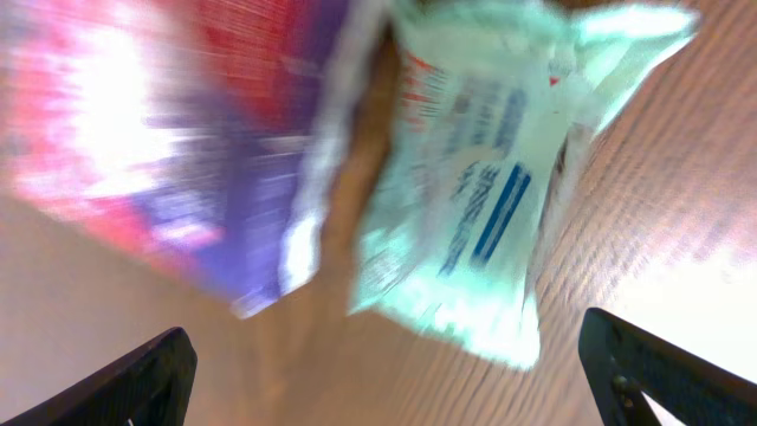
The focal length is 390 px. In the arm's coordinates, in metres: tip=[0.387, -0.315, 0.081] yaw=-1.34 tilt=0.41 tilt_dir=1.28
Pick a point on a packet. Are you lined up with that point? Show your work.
Packet: pixel (524, 72)
Going straight down, the gripper lands at: (445, 244)
Gap right in the image ≈ 0.029 m
Gap up in the image ≈ 0.074 m
Image right, in the arm's axes = (cos(yaw), sin(yaw)) = (cos(-1.34), sin(-1.34)) = (0.229, -0.973)
Image up, in the arm's axes = (-sin(yaw), cos(yaw)) = (0.973, 0.229)
Move = gap right * image right + gap up * image up = 0.029 * (0.229, -0.973) + 0.074 * (0.973, 0.229) = (0.079, -0.011) m
Target = tip + move = (0.387, -0.315) + (0.079, -0.011) = (0.466, -0.326) m
Distance to move = sqrt(0.079^2 + (-0.011)^2) = 0.080 m
Lined up (within 0.02 m)? 0.080 >= 0.02, so no
